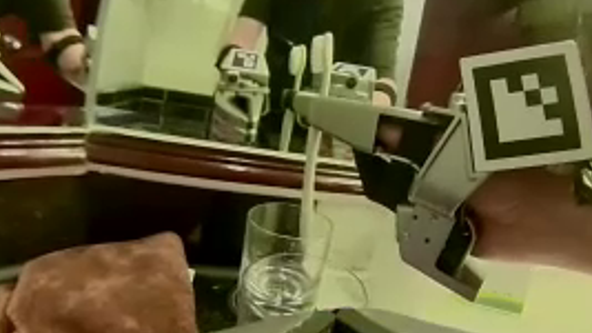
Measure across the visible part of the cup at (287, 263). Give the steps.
Physical size: about 7.0 cm
Opposite edges: (241, 258), (323, 268)
Size in pixels = sqrt((323 - 241)^2 + (268 - 258)^2) = 83 px
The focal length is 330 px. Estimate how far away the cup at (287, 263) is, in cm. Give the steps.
Distance from the camera = focal length * physical size / size in pixels = 330 * 7.0 / 83 = 27.8 cm
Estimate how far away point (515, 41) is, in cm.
207.4
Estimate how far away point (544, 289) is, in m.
0.406
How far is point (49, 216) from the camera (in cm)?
25.3
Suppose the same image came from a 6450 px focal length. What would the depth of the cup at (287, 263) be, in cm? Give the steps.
Distance from the camera = focal length * physical size / size in pixels = 6450 * 7.0 / 83 = 544.0 cm
